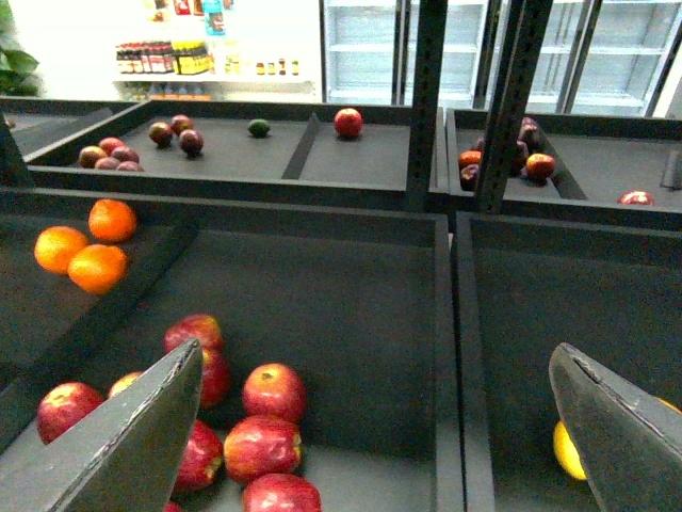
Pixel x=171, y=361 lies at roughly 87 millimeters from the camera.
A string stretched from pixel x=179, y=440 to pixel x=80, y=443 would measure 24 millimeters.
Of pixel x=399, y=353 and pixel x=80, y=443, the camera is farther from pixel x=399, y=353.
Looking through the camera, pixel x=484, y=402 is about 509 millimeters away.
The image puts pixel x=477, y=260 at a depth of 868 millimeters.
